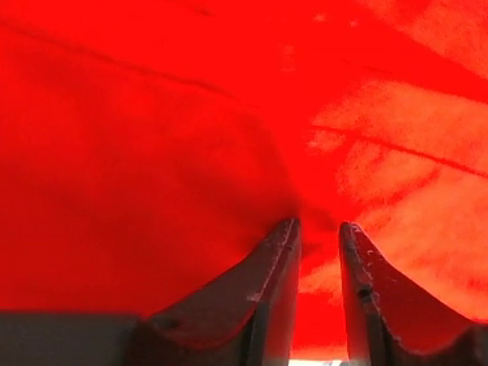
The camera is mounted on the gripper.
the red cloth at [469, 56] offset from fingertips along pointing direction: 4.5 cm
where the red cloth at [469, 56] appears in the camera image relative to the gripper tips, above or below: above
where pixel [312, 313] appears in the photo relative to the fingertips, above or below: below
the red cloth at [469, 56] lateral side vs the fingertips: right
